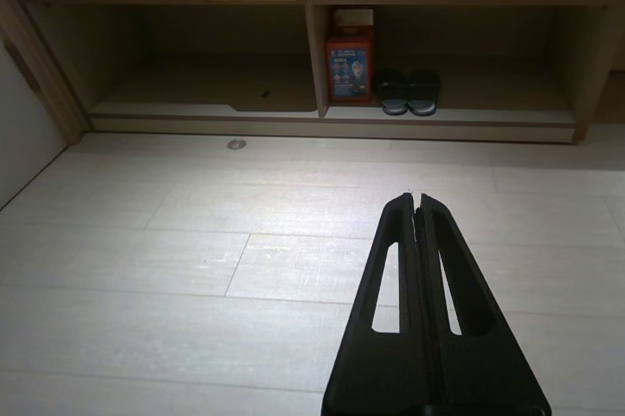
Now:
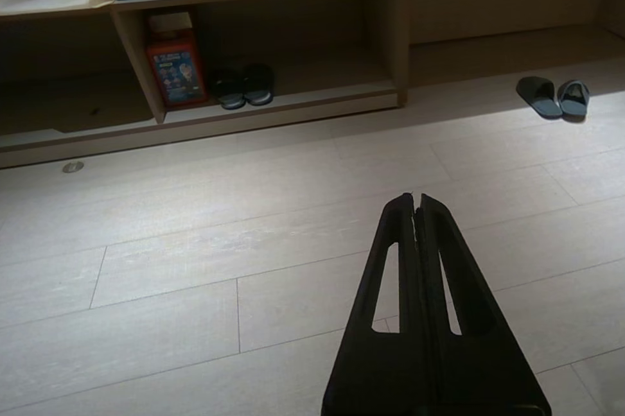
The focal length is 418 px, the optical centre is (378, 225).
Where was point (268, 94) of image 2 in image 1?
[432, 105]
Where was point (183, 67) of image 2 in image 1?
[355, 65]
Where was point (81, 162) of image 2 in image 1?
[244, 141]
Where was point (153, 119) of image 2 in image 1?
[316, 111]
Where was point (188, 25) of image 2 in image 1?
[370, 22]
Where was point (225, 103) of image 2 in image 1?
[387, 108]
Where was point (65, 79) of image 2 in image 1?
[246, 57]
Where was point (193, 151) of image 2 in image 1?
[346, 150]
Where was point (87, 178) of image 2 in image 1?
[246, 158]
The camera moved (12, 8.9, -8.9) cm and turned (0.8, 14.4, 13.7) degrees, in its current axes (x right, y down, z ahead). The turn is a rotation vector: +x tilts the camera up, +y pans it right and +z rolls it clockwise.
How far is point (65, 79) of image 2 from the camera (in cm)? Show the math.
Match in image 1: (246, 57)
Lens distortion: small
With the camera's turn undone = (246, 57) rotated by (-0.8, -14.4, -13.7) degrees = (77, 96)
Shift in y = 96 - 79 = 17 px
Pixels from centre = 96 - 225 = -129 px
Depth = (focal length × move down - pixels from centre × move ahead) / shift = (418 × 8.9 - (-129) × (-8.9)) / 17 = (3720.2 - 1148.1) / 17 = 2572.1 / 17 = 151.3 cm
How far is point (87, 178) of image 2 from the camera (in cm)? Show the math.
Match in image 1: (246, 158)
Lens distortion: small
With the camera's turn undone = (246, 158) rotated by (-0.8, -14.4, -13.7) degrees = (105, 207)
Shift in y = 207 - 178 = 29 px
Pixels from centre = 207 - 225 = -18 px
Depth = (focal length × move down - pixels from centre × move ahead) / shift = (418 × 8.9 - (-18) × (-8.9)) / 29 = (3720.2 - 160.2) / 29 = 3560 / 29 = 122.8 cm
